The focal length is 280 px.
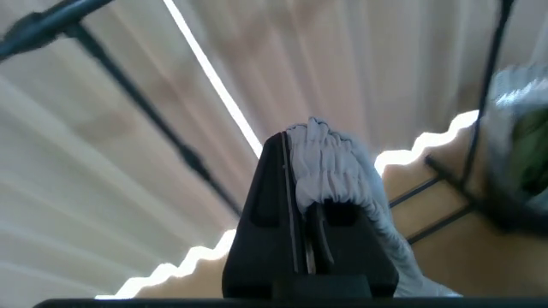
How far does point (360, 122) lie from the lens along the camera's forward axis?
3.514 ft

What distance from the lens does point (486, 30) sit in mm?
975

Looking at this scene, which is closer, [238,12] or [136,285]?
[238,12]

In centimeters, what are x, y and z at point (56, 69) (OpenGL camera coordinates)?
(-49.4, 19.1, -63.3)

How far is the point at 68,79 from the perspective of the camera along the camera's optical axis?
0.653 m

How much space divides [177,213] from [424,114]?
3.598 feet

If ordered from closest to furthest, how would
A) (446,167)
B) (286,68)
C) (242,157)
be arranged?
(286,68)
(242,157)
(446,167)

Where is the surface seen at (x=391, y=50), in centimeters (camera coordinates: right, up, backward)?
(38.9, 33.6, -90.5)

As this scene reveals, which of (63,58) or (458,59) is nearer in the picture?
(63,58)

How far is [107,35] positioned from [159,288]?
1.175 metres

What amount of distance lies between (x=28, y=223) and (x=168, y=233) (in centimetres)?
47.0

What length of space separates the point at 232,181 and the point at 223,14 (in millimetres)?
619

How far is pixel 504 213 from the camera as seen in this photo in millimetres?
978

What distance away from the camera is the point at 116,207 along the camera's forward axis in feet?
3.247

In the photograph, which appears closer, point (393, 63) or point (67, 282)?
point (393, 63)

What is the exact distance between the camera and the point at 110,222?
1.010 meters

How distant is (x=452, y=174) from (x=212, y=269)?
44.79 inches

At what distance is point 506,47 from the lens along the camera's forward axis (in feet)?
3.477

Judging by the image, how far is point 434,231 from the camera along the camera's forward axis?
1062mm

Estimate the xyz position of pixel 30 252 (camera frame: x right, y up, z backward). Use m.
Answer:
(-0.879, -0.365, -1.002)

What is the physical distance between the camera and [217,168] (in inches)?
40.37

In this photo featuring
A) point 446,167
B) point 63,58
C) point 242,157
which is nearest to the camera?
point 63,58

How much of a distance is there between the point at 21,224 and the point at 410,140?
1.502 metres
